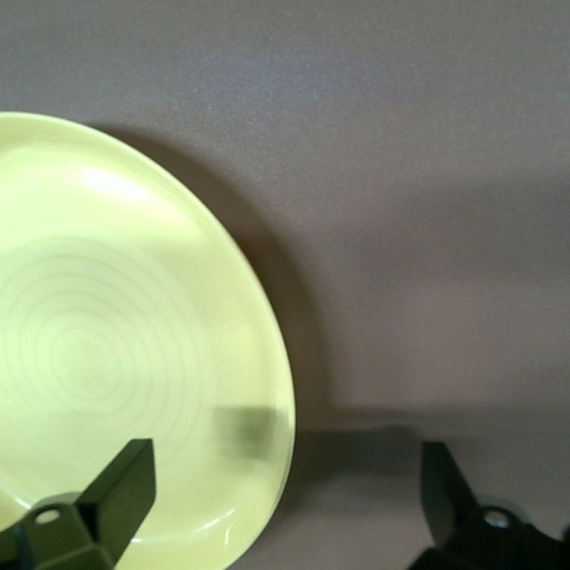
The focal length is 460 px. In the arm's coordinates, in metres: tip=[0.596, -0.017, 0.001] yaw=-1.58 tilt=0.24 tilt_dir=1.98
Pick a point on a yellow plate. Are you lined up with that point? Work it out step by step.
Yellow plate: pixel (108, 320)
Where the gripper would land: (293, 454)
Offset right in the image ≈ -0.070 m
Offset up in the image ≈ 0.045 m
Image right, in the arm's axes = (cos(yaw), sin(yaw)) = (cos(-1.58), sin(-1.58)) = (-0.009, -1.000)
Image up, in the arm's axes = (-sin(yaw), cos(yaw)) = (1.000, -0.009)
Move = offset right × image right + offset up × image up = -0.070 × (-0.009, -1.000) + 0.045 × (1.000, -0.009) = (0.046, 0.070) m
Target = tip + move = (0.596, -0.017) + (0.046, 0.070) = (0.642, 0.053) m
Distance to move = √(0.046² + 0.070²) = 0.084 m
Lined up (within 0.02 m)? 0.084 ≥ 0.02, so no
